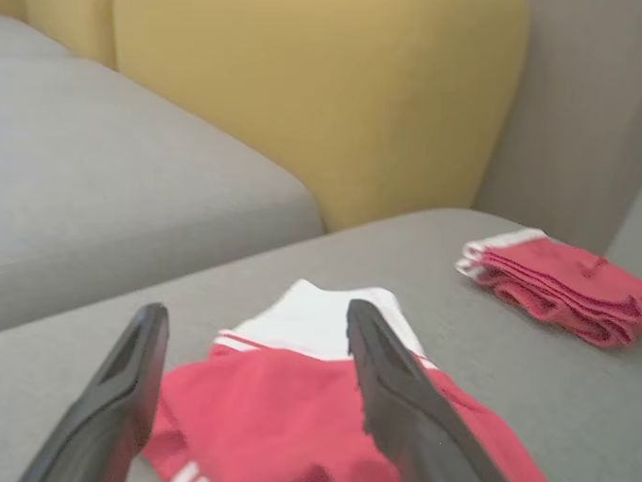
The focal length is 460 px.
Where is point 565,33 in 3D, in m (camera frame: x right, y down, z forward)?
(0.379, -0.322, 0.793)

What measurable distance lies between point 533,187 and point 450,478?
90.1cm

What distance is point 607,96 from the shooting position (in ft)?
2.547

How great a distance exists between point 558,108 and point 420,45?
302 mm

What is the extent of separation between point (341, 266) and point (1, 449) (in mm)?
336

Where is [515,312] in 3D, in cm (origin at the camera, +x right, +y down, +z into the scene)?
(17.6, 6.6, 44.6)

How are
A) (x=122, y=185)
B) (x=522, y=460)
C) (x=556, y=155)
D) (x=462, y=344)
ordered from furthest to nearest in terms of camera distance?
(x=556, y=155) > (x=122, y=185) > (x=462, y=344) > (x=522, y=460)

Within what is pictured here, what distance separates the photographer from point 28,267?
477 mm

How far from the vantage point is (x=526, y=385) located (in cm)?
35.7

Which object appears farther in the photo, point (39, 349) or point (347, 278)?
point (347, 278)

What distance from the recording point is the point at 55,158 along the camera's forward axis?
637mm

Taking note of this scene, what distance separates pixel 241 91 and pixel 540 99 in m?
0.534

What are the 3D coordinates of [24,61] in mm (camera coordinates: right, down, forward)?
(-823, -506, 1210)

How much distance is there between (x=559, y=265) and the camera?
1.505ft

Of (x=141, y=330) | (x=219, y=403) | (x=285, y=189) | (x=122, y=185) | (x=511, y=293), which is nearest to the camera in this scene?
(x=141, y=330)

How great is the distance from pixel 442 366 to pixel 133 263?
38.1 cm

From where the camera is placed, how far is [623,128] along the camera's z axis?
2.531 ft

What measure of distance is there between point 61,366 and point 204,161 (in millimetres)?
480

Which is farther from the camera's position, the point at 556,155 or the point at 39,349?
the point at 556,155

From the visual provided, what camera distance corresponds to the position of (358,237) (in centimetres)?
56.9

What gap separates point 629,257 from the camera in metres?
1.044

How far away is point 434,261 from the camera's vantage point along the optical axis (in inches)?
20.30

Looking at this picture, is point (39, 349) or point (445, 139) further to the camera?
point (445, 139)
